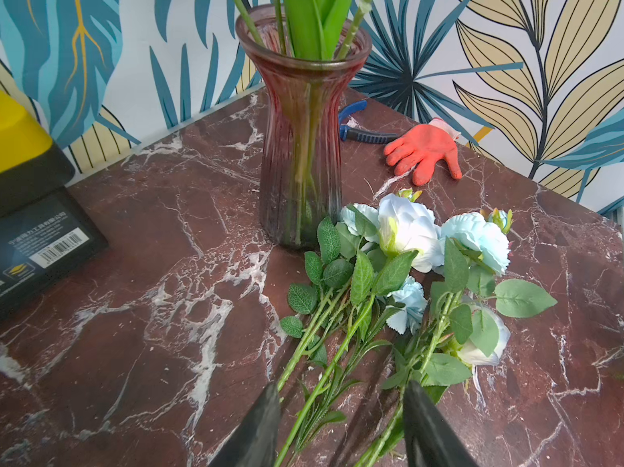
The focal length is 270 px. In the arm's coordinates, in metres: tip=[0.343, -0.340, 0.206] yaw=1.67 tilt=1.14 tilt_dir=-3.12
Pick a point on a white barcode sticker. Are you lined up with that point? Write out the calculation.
White barcode sticker: at (58, 249)
Going straight down, the gripper lands at: (308, 435)
Offset right in the image ≈ -0.254 m
Offset up in the image ≈ 0.137 m
Image right, in the arm's axes = (cos(yaw), sin(yaw)) = (cos(1.67), sin(1.67)) = (-0.099, 0.995)
Image up, in the arm's axes = (-sin(yaw), cos(yaw)) = (-0.995, -0.099)
Move = offset right * image right + offset up * image up = -0.254 * (-0.099, 0.995) + 0.137 * (-0.995, -0.099) = (-0.111, -0.266) m
New position = tip + move = (0.343, -0.340) + (-0.111, -0.266) = (0.232, -0.606) m
Distance to move = sqrt((-0.111)^2 + (-0.266)^2) = 0.288 m
Lined up (within 0.02 m)? 0.288 >= 0.02, so no
